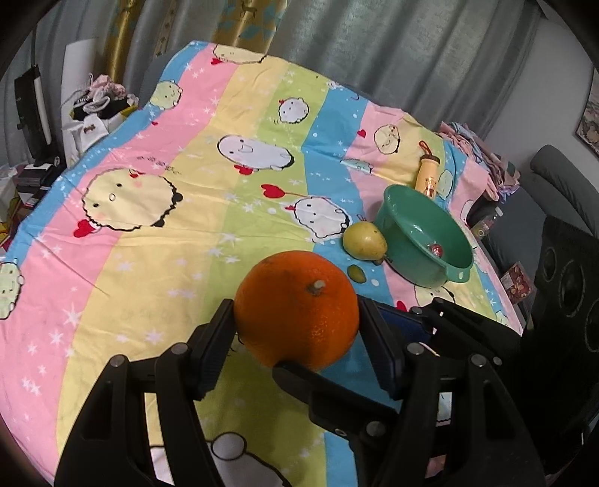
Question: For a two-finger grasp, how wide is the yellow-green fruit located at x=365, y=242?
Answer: around 0.064 m

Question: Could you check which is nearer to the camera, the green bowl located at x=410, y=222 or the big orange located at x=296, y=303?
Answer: the big orange

